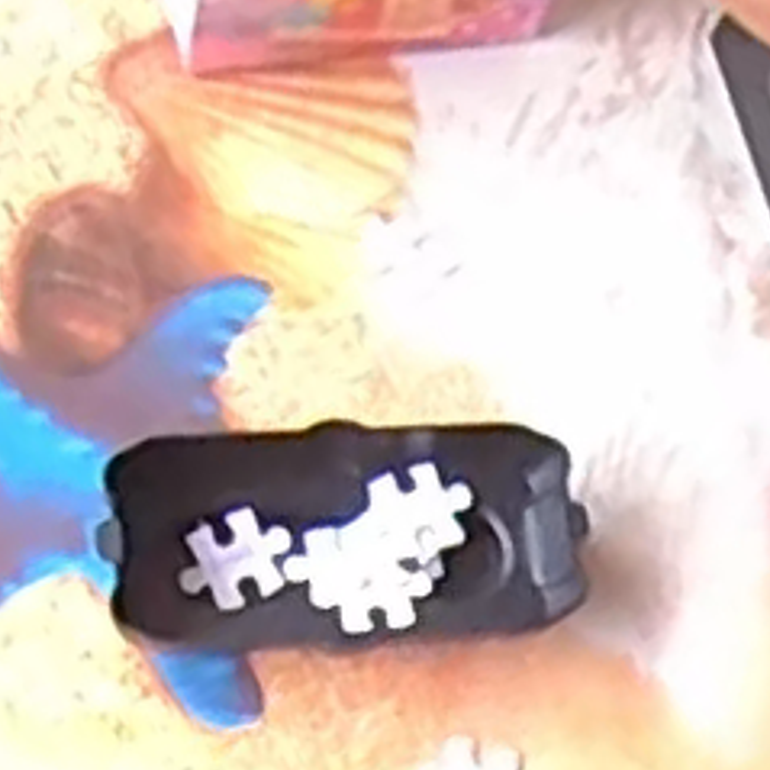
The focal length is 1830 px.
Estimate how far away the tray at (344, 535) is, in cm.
44.0
